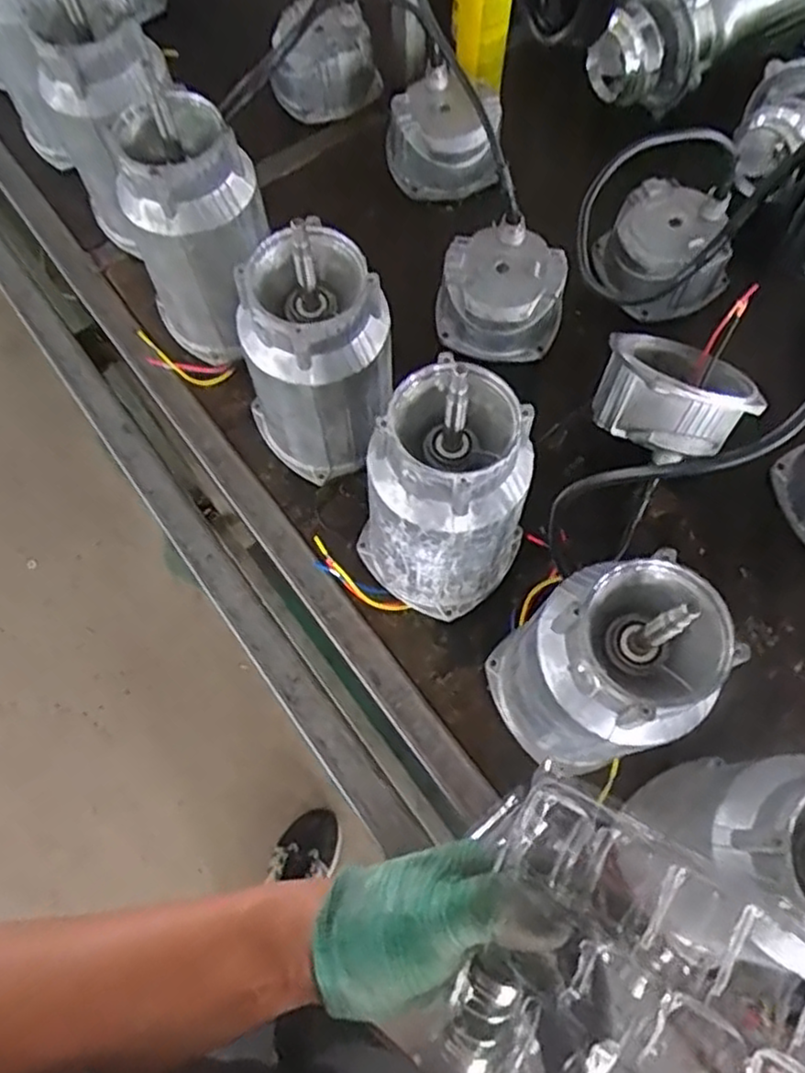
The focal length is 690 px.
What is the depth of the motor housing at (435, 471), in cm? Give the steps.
Opposite edges: (467, 363), (423, 615)
Real size ~ 19.8 cm
Size in pixels = sqrt((467 - 423)**2 + (615 - 363)**2) = 256 px
Depth = focal length * real size / size in pixels = 690 * 19.8 / 256 = 53.4 cm
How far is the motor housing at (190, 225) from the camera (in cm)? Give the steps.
Opposite edges: (148, 101), (240, 360)
Real size ~ 25.8 cm
Size in pixels = sqrt((240 - 148)**2 + (360 - 101)**2) = 275 px
Depth = focal length * real size / size in pixels = 690 * 25.8 / 275 = 64.7 cm
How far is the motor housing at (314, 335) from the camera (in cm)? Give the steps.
Opposite edges: (293, 221), (340, 477)
Real size ~ 22.3 cm
Size in pixels = sqrt((340 - 293)**2 + (477 - 221)**2) = 260 px
Depth = focal length * real size / size in pixels = 690 * 22.3 / 260 = 59.2 cm
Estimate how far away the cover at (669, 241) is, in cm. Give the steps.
Opposite edges: (657, 177), (657, 322)
Real size ~ 15.3 cm
Size in pixels = 322 - 177 = 145 px
Depth = focal length * real size / size in pixels = 690 * 15.3 / 145 = 72.8 cm
